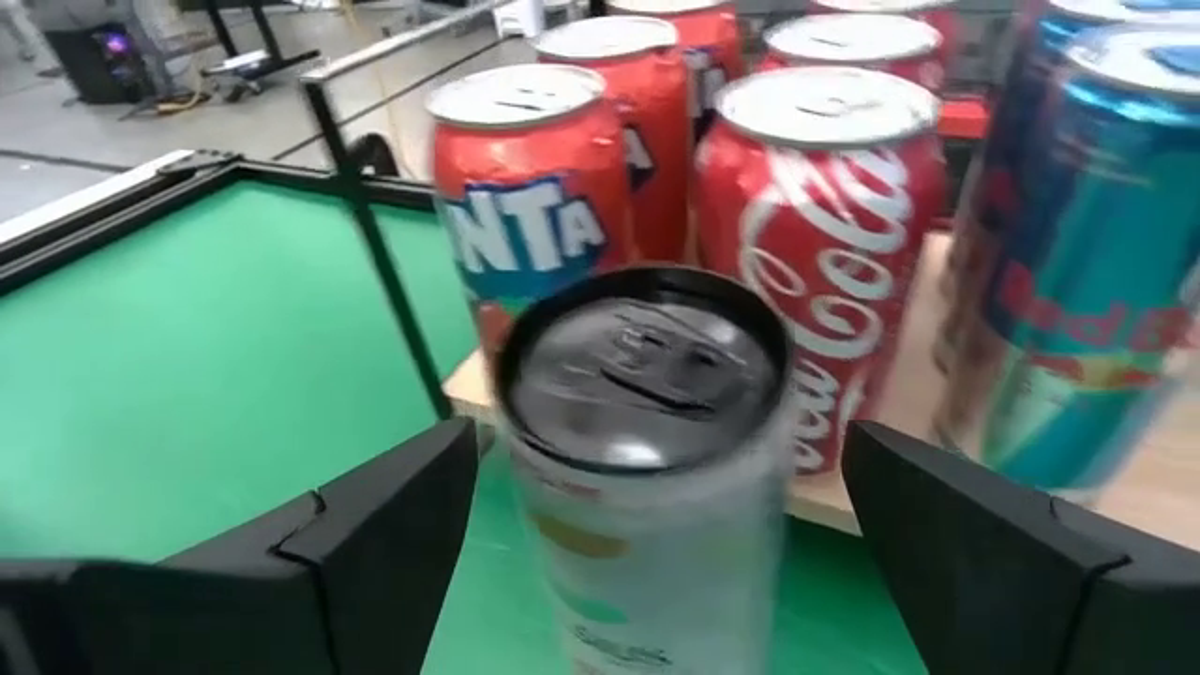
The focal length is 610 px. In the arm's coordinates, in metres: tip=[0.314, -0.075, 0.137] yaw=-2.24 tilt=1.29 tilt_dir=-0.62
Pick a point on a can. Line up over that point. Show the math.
Can: pixel (655, 450)
Spot straight below the gripper: (666, 444)
Error right in the picture ≈ -0.002 m
Error up in the picture ≈ -0.014 m
Picture right, in the arm's axes = (cos(yaw), sin(yaw)) = (cos(-2.24), sin(-2.24)) = (-0.620, -0.784)
Picture up, in the arm's axes = (-sin(yaw), cos(yaw)) = (0.784, -0.620)
Move = error right × picture right + error up × picture up = -0.002 × (-0.620, -0.784) + (-0.014) × (0.784, -0.620) = (-0.010, 0.010) m
New position = tip + move = (0.314, -0.075) + (-0.010, 0.010) = (0.304, -0.065) m
Length of the move = √((-0.010)² + 0.010²) = 0.014 m
Lined up before moving (within 0.02 m)? 0.014 < 0.02, so yes
